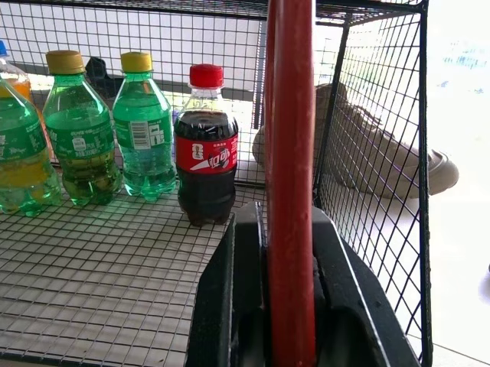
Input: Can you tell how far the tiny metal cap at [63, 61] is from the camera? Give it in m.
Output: 0.276 m
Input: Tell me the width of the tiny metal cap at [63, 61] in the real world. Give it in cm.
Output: 2.1 cm
